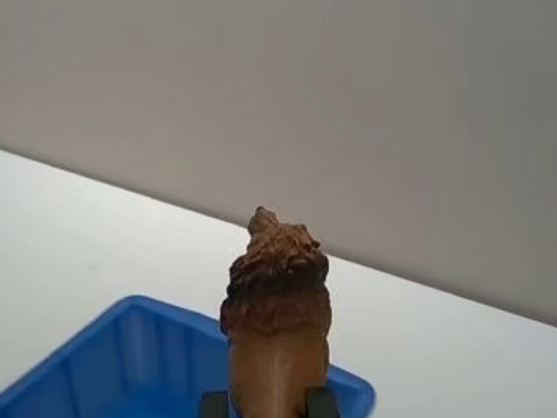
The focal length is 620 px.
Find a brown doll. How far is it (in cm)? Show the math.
Position in the image: (276, 329)
Endpoints: (230, 370), (326, 370)
Apparent span = 326 - 230 = 96 px
Real span ≈ 2.7 cm
Distance = focal length * real span / apparent span = 620 * 2.7 / 96 = 17.4 cm
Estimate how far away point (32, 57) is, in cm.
69.8
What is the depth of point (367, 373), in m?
0.46
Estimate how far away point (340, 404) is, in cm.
35.3
